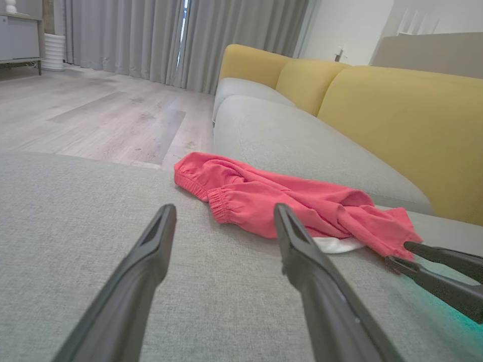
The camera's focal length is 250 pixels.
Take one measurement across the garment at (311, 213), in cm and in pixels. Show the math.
Real size ≈ 30.6 cm
Edges: (175, 180), (421, 240)
Size in pixels = √((421 − 175)² + (240 − 180)²) = 253 px
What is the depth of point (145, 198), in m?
0.294
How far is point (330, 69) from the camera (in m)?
1.523
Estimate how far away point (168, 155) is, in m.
1.331
